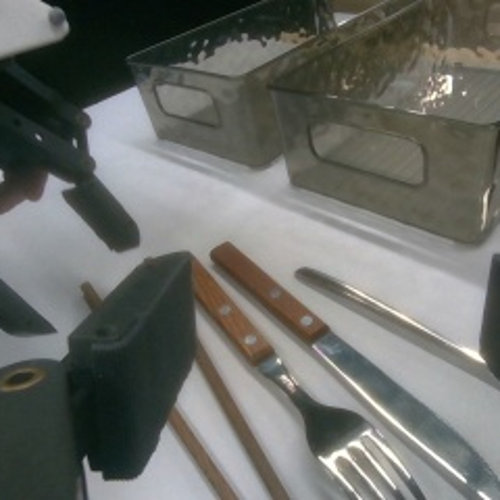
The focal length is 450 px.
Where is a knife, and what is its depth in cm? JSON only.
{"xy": [428, 434], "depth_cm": 18.1}
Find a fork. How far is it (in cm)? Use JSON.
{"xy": [361, 463], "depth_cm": 16.5}
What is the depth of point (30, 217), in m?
0.367
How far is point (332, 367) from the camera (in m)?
0.210
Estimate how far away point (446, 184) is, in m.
0.243
